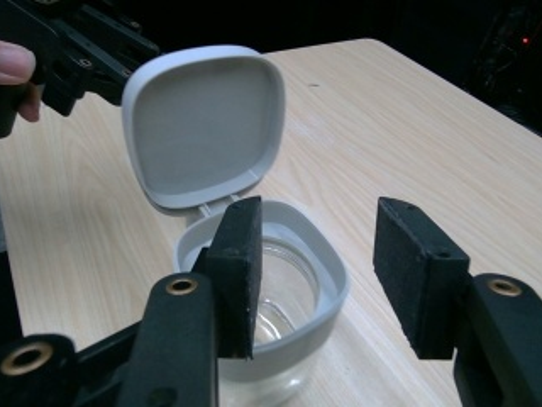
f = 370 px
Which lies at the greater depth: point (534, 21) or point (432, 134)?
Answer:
point (534, 21)
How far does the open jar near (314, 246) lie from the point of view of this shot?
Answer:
about 191 mm
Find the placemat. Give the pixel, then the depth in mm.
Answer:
can't see any placemat
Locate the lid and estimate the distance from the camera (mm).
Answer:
(202, 124), 171 mm
